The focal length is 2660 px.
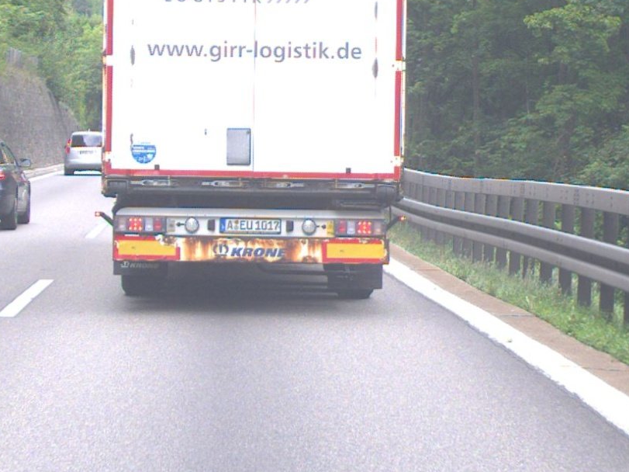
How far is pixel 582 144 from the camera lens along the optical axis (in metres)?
65.5

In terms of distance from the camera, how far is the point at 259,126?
2169 centimetres

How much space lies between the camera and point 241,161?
21.7 metres

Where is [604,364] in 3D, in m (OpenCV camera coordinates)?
(2.04, 0.90, 18.76)

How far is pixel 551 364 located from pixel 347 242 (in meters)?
4.09

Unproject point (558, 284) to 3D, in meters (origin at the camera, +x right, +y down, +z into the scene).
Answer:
(2.58, 0.51, 28.09)

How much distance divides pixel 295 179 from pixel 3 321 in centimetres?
269

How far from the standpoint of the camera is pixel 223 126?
21.7 metres

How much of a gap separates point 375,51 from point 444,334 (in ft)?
7.74

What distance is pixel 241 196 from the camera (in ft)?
71.1

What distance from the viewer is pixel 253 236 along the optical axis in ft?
72.6

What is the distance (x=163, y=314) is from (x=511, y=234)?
26.6 feet

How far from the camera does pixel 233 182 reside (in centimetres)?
2173

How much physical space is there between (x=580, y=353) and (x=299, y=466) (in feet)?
24.0

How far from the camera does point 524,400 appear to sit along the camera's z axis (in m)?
15.8

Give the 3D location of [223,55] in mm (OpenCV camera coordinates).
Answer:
(-740, -1462, 21641)

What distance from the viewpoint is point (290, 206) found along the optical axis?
83.8 ft
